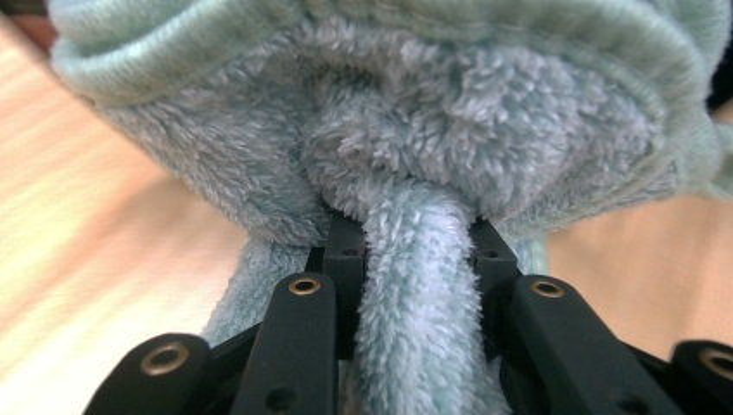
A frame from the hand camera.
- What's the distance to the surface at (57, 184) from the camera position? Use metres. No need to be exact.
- I'd estimate 0.13 metres.
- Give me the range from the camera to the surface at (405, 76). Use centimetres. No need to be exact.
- That's 7 centimetres.
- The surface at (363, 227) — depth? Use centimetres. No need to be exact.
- Approximately 8 centimetres.
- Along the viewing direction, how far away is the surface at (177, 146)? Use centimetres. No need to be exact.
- Approximately 8 centimetres.
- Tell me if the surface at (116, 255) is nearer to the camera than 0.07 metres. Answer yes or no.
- No.
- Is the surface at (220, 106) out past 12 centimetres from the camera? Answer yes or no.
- No.
